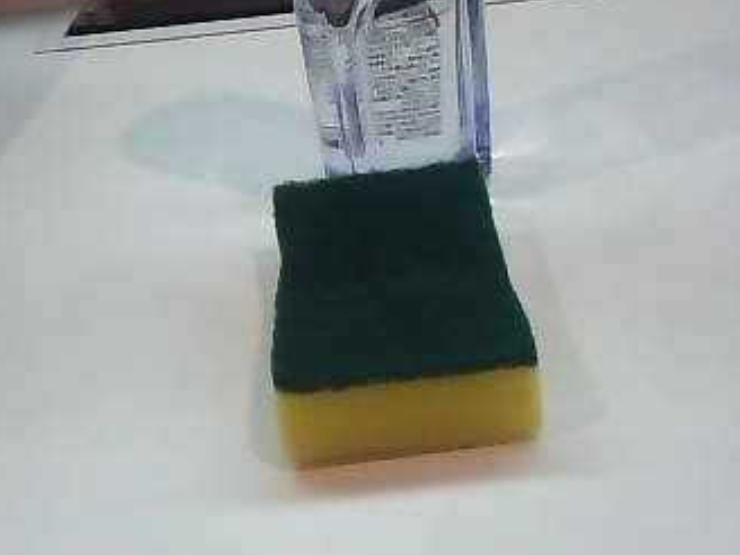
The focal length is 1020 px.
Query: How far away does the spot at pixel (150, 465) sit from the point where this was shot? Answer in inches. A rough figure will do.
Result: 11 inches
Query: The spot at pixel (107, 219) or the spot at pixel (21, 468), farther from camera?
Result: the spot at pixel (107, 219)
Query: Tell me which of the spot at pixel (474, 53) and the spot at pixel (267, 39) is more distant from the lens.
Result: the spot at pixel (267, 39)
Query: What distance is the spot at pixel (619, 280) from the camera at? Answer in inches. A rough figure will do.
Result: 13 inches
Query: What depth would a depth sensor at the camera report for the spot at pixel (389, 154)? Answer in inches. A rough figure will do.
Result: 14 inches
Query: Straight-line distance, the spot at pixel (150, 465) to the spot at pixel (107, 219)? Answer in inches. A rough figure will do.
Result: 6 inches
